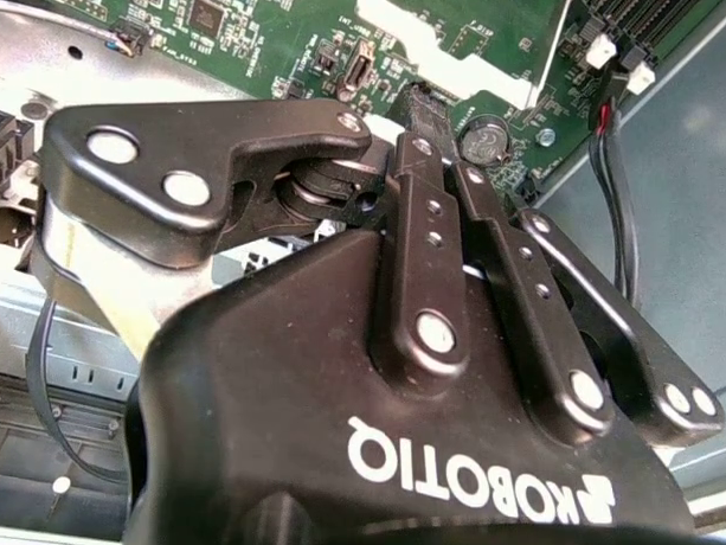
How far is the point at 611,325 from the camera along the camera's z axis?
0.094 metres

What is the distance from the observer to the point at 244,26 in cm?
17.6

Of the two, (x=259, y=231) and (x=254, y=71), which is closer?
(x=259, y=231)

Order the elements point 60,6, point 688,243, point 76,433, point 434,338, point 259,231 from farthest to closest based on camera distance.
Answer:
point 76,433, point 60,6, point 688,243, point 259,231, point 434,338

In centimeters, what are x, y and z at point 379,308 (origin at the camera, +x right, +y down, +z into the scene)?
(0.2, 0.5, 6.8)

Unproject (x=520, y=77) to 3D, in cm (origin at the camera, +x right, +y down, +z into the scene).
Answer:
(6.3, -7.8, 18.8)

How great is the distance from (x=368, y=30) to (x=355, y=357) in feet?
0.504

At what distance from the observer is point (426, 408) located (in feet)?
0.199

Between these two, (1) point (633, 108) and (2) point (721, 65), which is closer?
(2) point (721, 65)

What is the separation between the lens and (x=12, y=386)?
0.687 ft

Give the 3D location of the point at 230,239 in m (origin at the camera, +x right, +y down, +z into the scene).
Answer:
(-0.027, -0.007, 0.095)

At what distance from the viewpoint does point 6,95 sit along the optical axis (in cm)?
21.0

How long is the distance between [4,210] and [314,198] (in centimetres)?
14.9

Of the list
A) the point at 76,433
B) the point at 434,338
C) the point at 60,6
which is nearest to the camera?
the point at 434,338

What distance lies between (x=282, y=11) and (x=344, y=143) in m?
0.104

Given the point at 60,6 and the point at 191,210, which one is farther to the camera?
the point at 60,6

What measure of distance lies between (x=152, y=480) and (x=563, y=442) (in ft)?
0.174

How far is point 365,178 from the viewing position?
0.105m

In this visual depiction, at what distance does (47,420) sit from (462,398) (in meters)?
0.157

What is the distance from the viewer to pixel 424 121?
0.132m

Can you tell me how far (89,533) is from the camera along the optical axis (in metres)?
0.189

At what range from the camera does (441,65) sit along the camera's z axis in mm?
185

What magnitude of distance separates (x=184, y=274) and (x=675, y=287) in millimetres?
149
